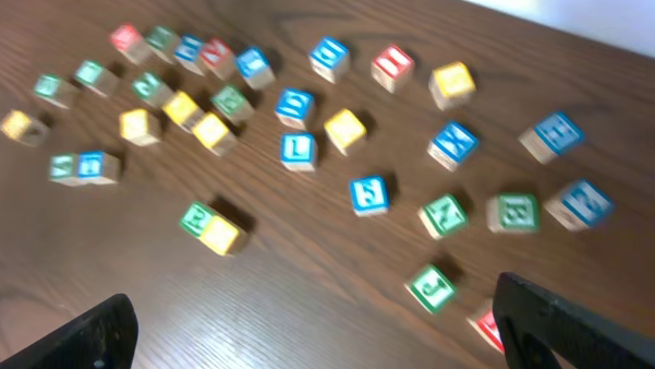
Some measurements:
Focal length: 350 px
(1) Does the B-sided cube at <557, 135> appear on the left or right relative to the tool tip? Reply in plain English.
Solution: To bring the tool in line with the B-sided cube at <557, 135>, nudge it right.
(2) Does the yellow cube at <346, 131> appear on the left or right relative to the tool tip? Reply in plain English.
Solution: To bring the tool in line with the yellow cube at <346, 131>, nudge it right.
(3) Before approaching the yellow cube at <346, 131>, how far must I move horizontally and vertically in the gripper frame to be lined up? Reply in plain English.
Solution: To center the yellow cube at <346, 131> on the tool axis, the gripper moves 4.1 cm to the right and 2.7 cm down.
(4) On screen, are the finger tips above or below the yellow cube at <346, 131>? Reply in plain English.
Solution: In the photo, the finger tips are below the yellow cube at <346, 131>.
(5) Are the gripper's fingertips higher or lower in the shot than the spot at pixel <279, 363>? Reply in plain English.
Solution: In the shot, the gripper's fingertips appear higher than the spot at pixel <279, 363>.
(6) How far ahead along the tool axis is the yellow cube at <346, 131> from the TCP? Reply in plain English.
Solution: The forward offset of the yellow cube at <346, 131> from the gripper's fingertips along the tool axis is 27.2 cm.
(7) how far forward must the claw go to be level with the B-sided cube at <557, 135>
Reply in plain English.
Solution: Moving straight along its axis, the tool tip reaches the level of the B-sided cube at <557, 135> after 23.5 cm.
